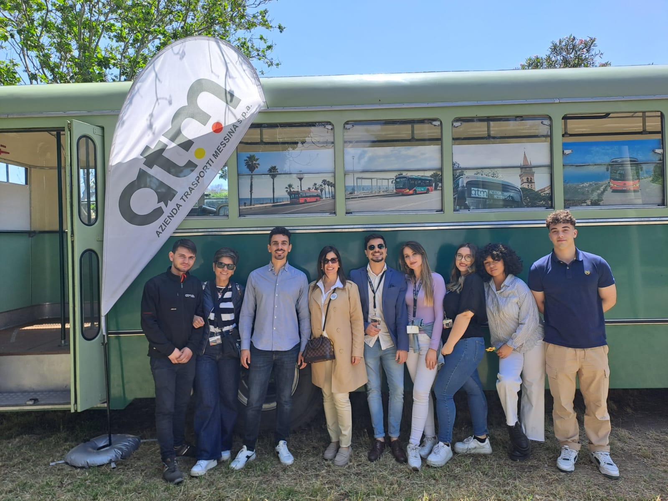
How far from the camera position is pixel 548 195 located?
3822 mm

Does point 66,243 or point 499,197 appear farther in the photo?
point 66,243

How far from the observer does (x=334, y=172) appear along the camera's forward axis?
3785 mm

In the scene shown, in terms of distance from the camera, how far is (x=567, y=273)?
3373mm

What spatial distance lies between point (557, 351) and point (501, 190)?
50.6 inches

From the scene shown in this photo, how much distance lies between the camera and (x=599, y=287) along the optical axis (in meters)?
3.37

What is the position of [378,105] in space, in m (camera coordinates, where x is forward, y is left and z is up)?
(3.77, -0.35, 1.13)

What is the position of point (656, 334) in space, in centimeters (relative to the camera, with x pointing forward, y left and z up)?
(376, -251, -65)

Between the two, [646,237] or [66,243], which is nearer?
[646,237]

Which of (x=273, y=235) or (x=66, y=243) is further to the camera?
(x=66, y=243)

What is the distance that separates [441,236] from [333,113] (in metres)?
1.28

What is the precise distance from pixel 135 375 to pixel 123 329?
0.37 metres

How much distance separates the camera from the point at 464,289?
3465mm

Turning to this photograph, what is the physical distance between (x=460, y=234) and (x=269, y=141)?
167 centimetres

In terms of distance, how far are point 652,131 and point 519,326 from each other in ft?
6.28

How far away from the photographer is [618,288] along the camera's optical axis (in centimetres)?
377

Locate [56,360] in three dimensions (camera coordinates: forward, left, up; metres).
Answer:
(3.91, 2.24, -0.89)

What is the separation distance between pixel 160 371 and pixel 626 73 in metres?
4.19

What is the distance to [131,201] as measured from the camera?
3.60 meters

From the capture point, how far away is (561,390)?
3.45 meters

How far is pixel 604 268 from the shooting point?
3.37 m
